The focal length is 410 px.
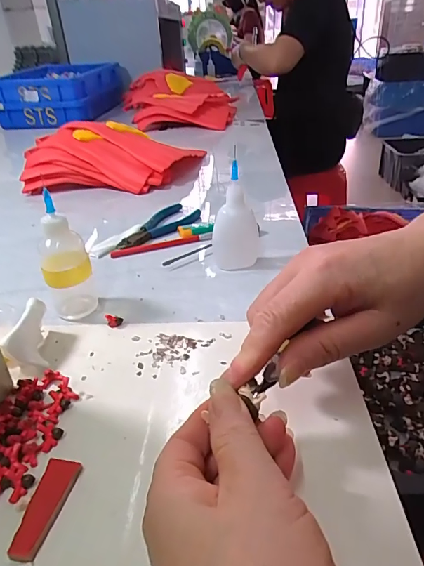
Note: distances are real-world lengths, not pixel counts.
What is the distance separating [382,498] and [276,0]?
1.547m

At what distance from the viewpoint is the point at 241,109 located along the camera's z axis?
109.4 cm

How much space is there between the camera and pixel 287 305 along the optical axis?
213 mm

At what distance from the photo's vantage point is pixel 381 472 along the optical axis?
8.66 inches

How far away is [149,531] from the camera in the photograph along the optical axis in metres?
0.155

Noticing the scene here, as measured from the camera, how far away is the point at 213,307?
36.0 centimetres

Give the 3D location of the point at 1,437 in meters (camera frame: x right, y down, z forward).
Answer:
(-0.125, 0.092, 0.247)

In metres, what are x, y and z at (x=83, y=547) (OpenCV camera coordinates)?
(-0.060, 0.123, 0.193)

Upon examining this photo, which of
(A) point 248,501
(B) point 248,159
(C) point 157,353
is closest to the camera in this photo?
(A) point 248,501

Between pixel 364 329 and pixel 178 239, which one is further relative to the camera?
pixel 178 239

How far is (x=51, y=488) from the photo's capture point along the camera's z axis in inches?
8.56

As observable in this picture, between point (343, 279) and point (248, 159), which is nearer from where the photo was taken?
point (343, 279)

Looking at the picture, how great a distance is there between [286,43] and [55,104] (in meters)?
0.658

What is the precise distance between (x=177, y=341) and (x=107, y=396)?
0.069 metres

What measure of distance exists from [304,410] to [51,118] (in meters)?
0.980

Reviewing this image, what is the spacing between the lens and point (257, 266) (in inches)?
16.43

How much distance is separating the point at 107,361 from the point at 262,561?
210mm

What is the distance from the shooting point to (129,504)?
0.685 feet

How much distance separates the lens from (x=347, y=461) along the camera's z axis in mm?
228

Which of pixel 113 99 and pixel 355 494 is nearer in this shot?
pixel 355 494

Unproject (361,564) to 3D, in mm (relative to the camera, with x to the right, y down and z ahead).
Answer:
(65, 123, 182)

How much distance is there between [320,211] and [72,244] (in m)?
1.243

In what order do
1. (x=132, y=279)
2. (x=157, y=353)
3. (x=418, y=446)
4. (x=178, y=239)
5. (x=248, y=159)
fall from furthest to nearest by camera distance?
(x=248, y=159), (x=418, y=446), (x=178, y=239), (x=132, y=279), (x=157, y=353)
